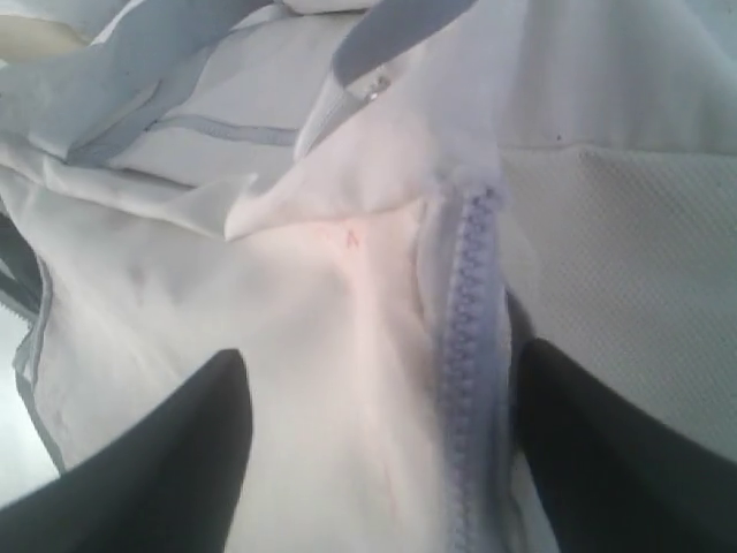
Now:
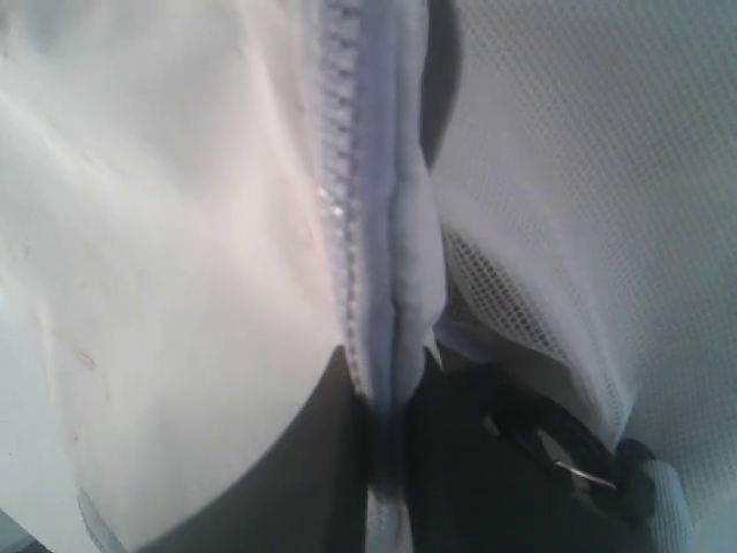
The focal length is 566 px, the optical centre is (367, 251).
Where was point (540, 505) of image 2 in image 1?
on the gripper
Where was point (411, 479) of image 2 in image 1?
on the gripper
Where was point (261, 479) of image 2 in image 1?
on the gripper
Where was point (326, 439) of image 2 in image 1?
on the gripper
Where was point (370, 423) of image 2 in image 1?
on the gripper
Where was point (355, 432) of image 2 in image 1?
on the gripper
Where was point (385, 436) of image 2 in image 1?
on the gripper
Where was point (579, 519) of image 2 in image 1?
on the gripper
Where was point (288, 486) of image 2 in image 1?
on the gripper
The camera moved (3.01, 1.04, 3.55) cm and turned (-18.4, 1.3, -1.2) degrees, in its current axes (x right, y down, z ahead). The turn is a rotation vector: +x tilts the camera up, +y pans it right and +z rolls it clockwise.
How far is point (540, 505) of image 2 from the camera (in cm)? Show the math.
Same point in image 1: it moves with the camera, so can't triangulate
Depth by eye ≈ 6.5 cm
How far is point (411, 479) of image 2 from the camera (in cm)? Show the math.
Same point in image 1: it moves with the camera, so can't triangulate
Depth by eye ≈ 7.1 cm
